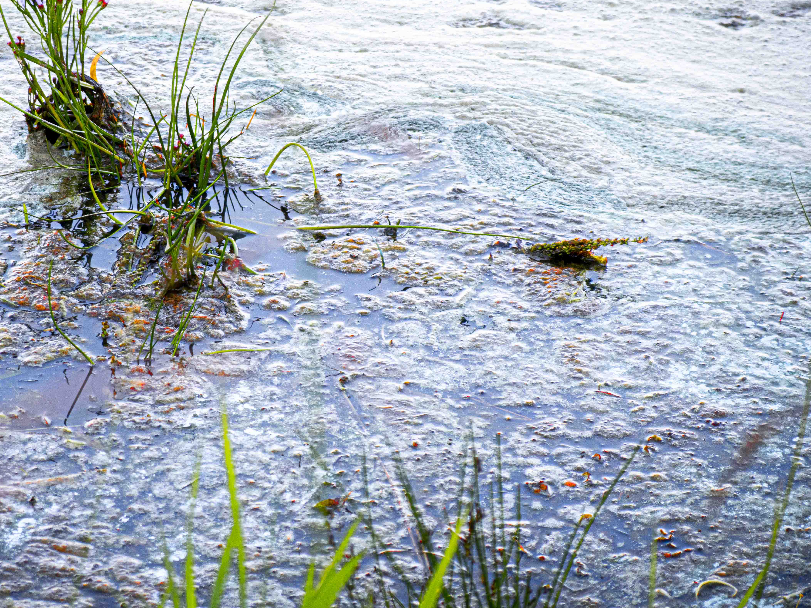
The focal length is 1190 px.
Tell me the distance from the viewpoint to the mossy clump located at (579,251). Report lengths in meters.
1.52 m
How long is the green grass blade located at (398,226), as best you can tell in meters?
0.29 m
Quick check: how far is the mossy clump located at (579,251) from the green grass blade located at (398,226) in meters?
0.24 m
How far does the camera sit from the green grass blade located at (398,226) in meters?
1.49 m
